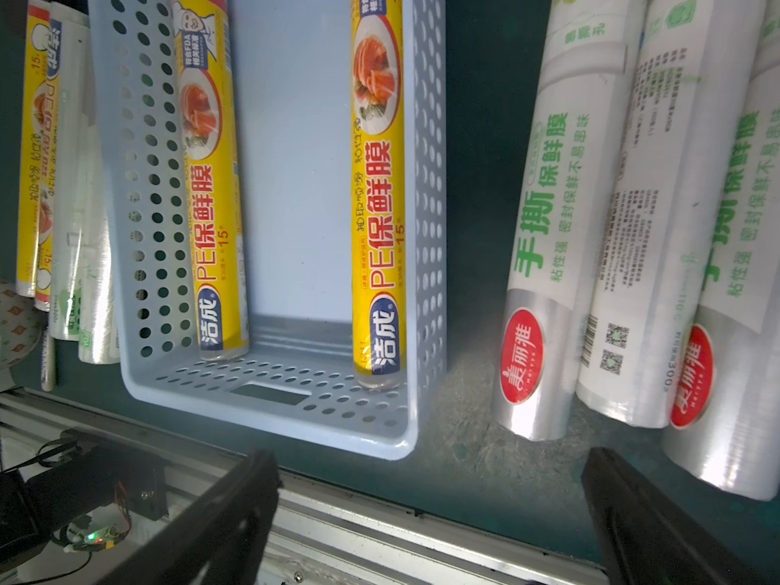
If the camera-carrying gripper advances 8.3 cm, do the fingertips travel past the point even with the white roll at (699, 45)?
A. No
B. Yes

A

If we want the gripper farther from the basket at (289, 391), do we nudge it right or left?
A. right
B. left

A

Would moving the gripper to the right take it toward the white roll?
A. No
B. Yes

B

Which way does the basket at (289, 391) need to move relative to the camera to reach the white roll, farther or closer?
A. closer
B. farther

A

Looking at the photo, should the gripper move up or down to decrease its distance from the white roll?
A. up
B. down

A

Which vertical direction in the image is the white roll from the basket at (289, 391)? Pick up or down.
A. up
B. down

A

